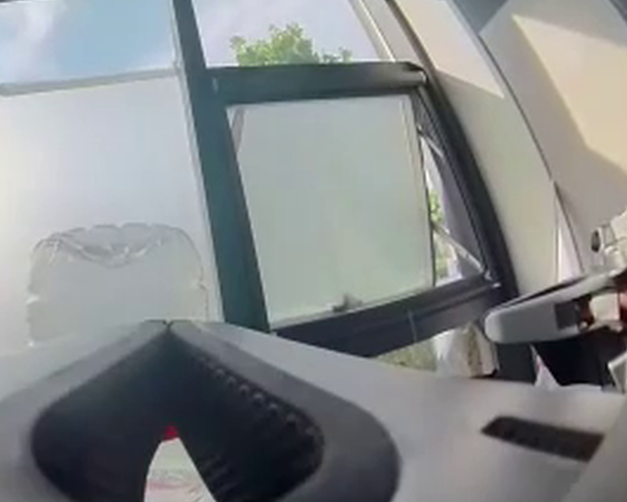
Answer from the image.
Q1. Tell me the distance from the camera to pixel (x=334, y=256).
Options: 45.3 inches | 89.9 inches
A1. 45.3 inches

Q2. What's nearer the camera in this picture, pixel (x=417, y=133) or pixel (x=455, y=24)?
Options: pixel (x=455, y=24) | pixel (x=417, y=133)
A2. pixel (x=455, y=24)

Q3. So how far away from us is pixel (x=490, y=185) in this picture?
Options: 50.4 inches | 137.6 inches | 83.3 inches | 30.5 inches
A3. 50.4 inches

Q4. Find the distance between pixel (x=330, y=74) and the camera.
Options: 46.9 inches | 77.8 inches | 28.3 inches
A4. 46.9 inches

Q5. Please identify which of pixel (x=154, y=256) and pixel (x=375, y=124) is nearest the camera.
Options: pixel (x=154, y=256) | pixel (x=375, y=124)
A5. pixel (x=154, y=256)

